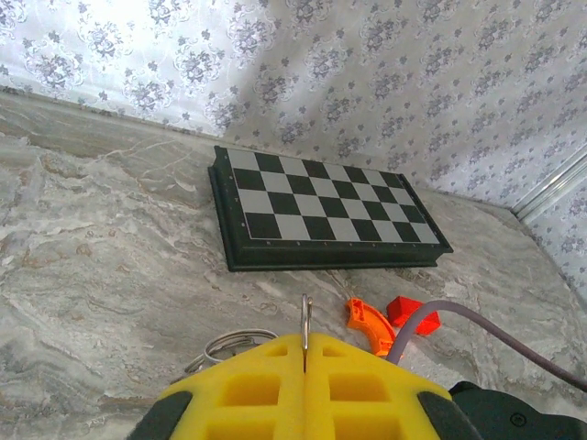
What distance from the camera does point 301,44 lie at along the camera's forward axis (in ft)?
1.686

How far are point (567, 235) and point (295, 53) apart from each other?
2.473 ft

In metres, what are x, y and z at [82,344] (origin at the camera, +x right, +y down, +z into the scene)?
(-0.186, 0.107, 0.307)

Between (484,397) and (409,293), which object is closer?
(484,397)

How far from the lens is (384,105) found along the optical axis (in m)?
0.618

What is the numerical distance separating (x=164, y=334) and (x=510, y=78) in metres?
0.678

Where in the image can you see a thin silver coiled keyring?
[234,338]

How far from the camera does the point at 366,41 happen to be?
52.9 cm

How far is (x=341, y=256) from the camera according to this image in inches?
18.88

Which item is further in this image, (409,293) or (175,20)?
(409,293)

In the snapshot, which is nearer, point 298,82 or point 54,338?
point 54,338

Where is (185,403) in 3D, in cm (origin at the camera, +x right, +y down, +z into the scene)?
(-1.9, 3.1, 6.1)

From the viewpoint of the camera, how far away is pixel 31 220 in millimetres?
362

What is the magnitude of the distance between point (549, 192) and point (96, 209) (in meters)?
0.957

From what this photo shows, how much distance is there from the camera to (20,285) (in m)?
0.317

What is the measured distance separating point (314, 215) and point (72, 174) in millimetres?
298

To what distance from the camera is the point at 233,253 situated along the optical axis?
42.0cm

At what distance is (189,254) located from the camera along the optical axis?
16.25 inches

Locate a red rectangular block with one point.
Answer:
(404, 311)
